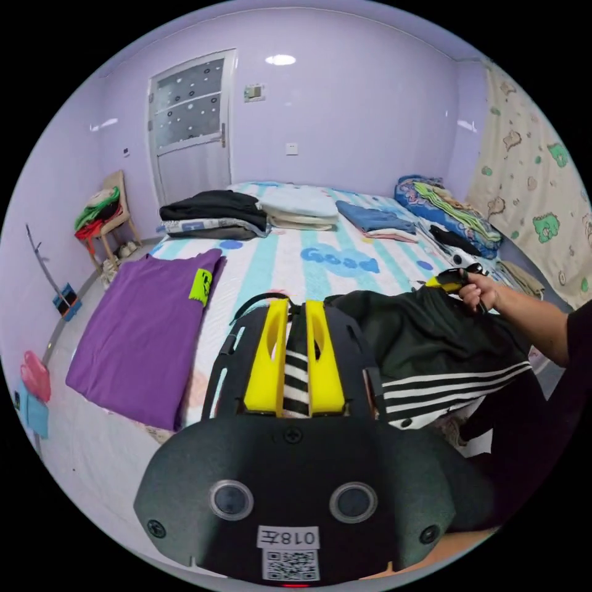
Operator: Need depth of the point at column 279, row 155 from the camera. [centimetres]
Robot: Its depth is about 132 cm.
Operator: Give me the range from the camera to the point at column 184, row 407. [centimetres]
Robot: The camera is 21 cm from the point at column 184, row 407.
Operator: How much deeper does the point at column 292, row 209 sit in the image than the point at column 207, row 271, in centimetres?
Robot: Roughly 27 cm.
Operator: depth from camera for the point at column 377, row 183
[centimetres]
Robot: I'd estimate 148 cm.
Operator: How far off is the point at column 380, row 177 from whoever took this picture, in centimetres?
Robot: Roughly 144 cm.
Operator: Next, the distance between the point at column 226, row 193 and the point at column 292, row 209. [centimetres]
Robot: About 30 cm.
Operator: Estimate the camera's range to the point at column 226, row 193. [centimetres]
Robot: I'd say 63 cm.
